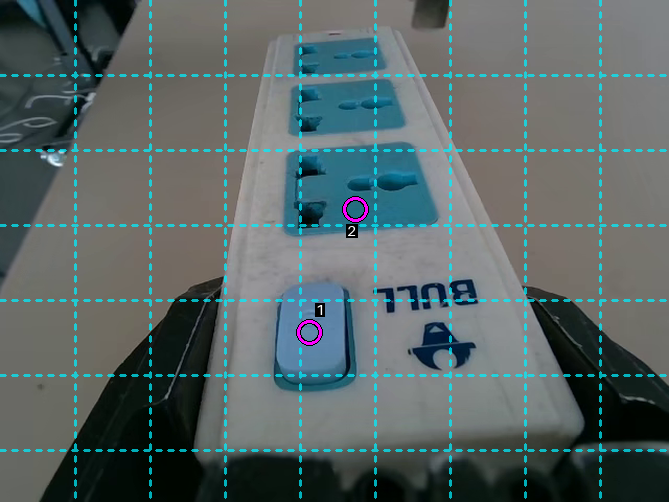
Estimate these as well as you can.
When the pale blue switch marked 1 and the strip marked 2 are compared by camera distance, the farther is the strip.
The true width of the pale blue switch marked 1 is 1.1 centimeters.
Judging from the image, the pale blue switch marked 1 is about 1.7 centimeters long.
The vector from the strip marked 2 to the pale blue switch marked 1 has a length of 3.5 centimeters.
